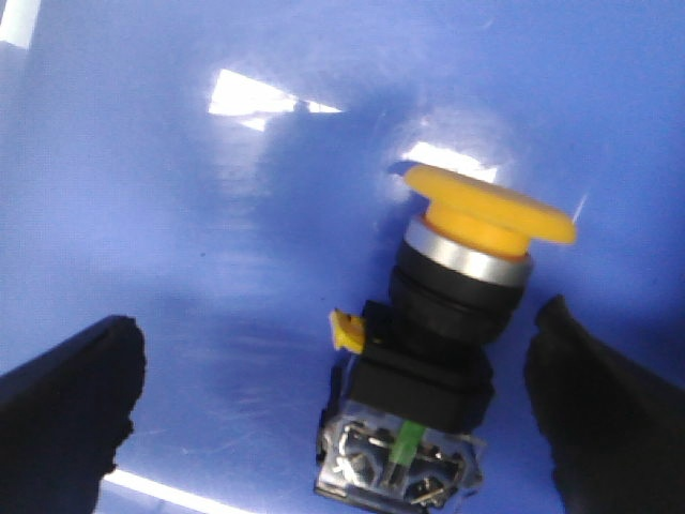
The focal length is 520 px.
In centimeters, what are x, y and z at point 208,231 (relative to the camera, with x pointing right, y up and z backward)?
(-3.6, 0.0, -14.1)

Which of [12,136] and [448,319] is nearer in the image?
[448,319]

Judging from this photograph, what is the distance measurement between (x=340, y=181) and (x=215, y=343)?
56mm

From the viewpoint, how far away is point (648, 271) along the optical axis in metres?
0.14

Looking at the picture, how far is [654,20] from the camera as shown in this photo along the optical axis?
5.08 inches

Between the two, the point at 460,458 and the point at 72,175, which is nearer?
the point at 460,458

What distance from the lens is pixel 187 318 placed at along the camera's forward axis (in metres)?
0.14

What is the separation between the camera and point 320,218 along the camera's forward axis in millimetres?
139

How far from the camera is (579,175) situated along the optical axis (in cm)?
13.5

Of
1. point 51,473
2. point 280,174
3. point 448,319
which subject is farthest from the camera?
point 280,174

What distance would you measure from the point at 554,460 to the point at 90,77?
0.14 meters

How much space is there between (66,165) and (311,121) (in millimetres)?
65

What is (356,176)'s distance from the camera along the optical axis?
0.449ft

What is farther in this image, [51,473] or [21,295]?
[21,295]

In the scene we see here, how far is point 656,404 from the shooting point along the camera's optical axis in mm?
71

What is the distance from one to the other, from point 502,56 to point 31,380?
120 mm

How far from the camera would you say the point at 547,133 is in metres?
0.13

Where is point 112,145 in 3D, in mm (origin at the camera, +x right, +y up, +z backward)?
(-60, 23, -138)

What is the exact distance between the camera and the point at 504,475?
14.9cm

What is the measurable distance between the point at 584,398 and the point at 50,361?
82 millimetres

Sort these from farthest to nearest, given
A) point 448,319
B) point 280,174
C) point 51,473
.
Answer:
point 280,174, point 448,319, point 51,473

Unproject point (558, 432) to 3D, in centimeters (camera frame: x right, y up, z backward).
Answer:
(3.7, -3.4, -9.0)

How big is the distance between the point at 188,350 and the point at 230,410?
2.1 centimetres
